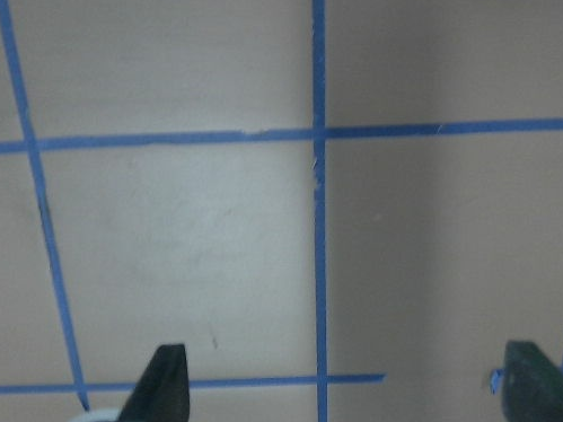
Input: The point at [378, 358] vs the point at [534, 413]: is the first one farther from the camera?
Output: yes
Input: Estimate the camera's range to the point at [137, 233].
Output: approx. 469 millimetres
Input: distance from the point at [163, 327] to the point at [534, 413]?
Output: approx. 421 millimetres
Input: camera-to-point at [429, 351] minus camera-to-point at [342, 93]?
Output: approx. 78 millimetres
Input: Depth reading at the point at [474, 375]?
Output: approx. 508 millimetres
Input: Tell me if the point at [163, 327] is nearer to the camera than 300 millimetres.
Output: no
